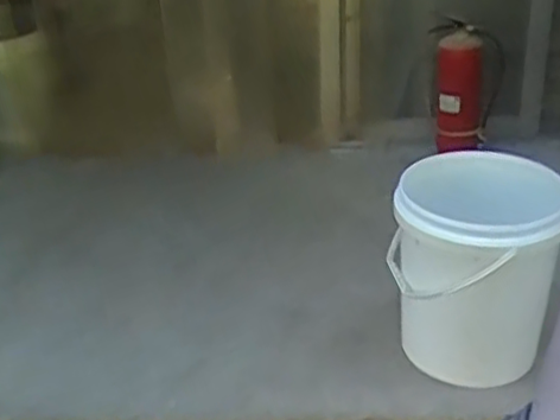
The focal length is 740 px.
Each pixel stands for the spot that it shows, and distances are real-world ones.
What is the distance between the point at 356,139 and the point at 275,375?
4.005 feet

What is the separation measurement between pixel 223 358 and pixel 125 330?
0.249 meters

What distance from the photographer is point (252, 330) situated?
179.6 cm

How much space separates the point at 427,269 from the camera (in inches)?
57.21

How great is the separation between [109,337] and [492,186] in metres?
0.818

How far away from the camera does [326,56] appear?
285.9 cm

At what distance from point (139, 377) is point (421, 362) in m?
0.576

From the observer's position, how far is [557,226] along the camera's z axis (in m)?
1.359

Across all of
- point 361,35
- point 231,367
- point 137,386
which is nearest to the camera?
point 137,386

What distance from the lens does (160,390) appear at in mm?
1554

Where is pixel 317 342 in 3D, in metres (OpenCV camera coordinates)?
(0.095, 0.337, 1.902)

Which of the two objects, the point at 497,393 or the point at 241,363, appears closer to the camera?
the point at 497,393

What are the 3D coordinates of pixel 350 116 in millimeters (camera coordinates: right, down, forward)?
(245, -324, 2601)

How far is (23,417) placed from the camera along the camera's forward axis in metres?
1.519

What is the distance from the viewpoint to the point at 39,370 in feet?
4.936

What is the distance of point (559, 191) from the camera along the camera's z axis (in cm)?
137.9

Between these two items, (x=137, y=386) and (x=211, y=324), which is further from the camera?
(x=211, y=324)

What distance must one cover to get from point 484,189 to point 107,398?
855mm

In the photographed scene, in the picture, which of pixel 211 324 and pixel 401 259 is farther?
pixel 211 324

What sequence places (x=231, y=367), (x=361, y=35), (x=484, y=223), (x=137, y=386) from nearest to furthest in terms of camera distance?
(x=484, y=223)
(x=137, y=386)
(x=231, y=367)
(x=361, y=35)

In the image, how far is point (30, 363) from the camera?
1.510 meters

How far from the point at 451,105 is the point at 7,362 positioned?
5.640 ft

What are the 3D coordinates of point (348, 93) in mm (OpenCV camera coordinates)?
(232, -397, 2540)
